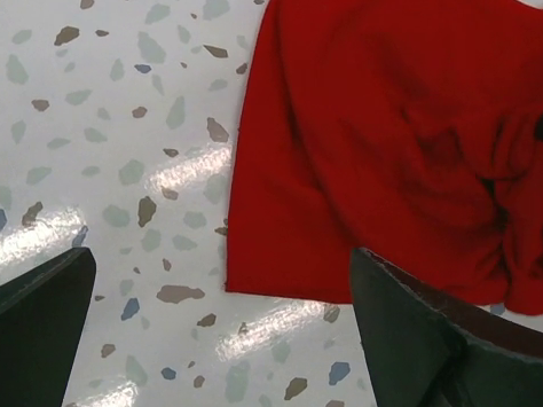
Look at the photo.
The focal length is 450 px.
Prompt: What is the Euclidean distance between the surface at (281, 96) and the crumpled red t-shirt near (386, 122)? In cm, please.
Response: approx 7.4 cm

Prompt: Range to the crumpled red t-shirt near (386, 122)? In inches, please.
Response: Roughly 12.1 in from the viewpoint.

